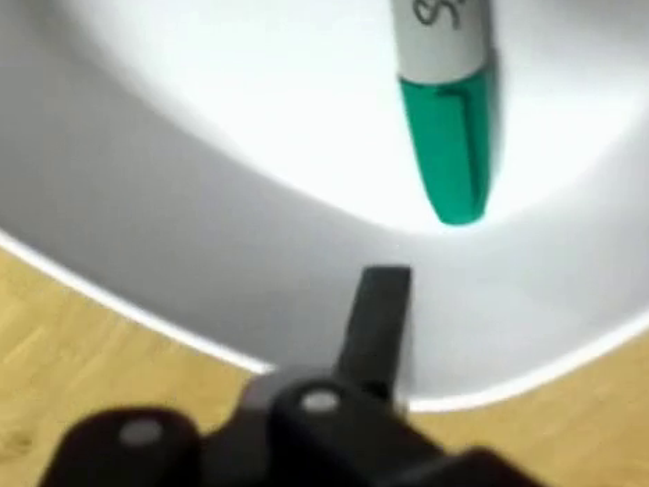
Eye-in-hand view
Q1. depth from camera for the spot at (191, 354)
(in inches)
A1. Somewhere near 14.1 inches.

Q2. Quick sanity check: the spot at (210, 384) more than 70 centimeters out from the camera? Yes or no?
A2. No.

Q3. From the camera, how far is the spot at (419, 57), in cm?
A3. It's about 24.7 centimeters away.

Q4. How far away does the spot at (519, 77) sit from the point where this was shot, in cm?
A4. Looks like 25.6 centimeters.

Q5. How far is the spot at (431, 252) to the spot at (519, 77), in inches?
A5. Around 2.3 inches, point to point.

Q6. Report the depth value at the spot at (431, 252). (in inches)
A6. Depth: 11.3 inches.

